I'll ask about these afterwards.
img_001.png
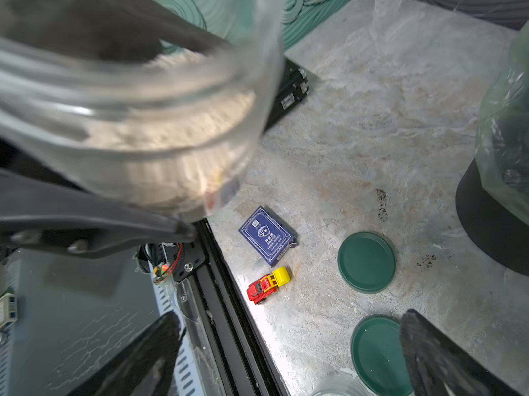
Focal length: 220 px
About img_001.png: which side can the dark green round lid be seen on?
Right

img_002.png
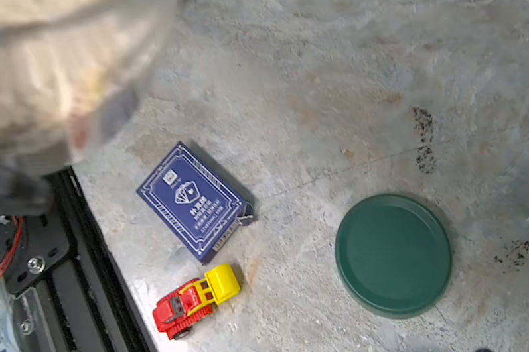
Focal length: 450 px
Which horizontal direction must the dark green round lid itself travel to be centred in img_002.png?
Left

